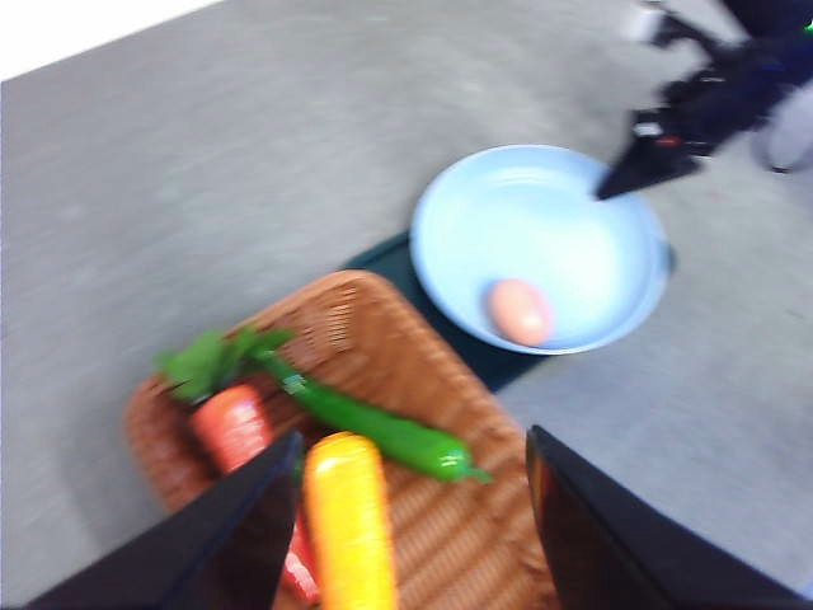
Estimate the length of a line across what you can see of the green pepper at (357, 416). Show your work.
True span ≈ 16.4 cm
Endpoints: (274, 376), (489, 479)
Span in pixels = √((489 - 274)² + (479 - 376)²) = 238 px
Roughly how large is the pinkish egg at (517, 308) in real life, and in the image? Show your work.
True span ≈ 5.8 cm
Endpoints: (501, 281), (539, 343)
Span in pixels = √((539 - 501)² + (343 - 281)²) = 73 px
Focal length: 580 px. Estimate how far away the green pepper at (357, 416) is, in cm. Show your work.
Distance = focal length × true span / span in pixels = 580 × 16.4 / 238 = 40.0 cm
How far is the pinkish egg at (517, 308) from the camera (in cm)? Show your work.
Distance = focal length × true span / span in pixels = 580 × 5.8 / 73 = 46.1 cm
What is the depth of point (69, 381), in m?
0.447
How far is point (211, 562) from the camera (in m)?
0.079
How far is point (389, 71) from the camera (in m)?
0.655
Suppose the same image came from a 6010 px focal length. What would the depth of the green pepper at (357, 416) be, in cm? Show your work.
Distance = focal length × true span / span in pixels = 6010 × 16.4 / 238 = 414.1 cm
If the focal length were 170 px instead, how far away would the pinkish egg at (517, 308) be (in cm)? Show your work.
Distance = focal length × true span / span in pixels = 170 × 5.8 / 73 = 13.5 cm
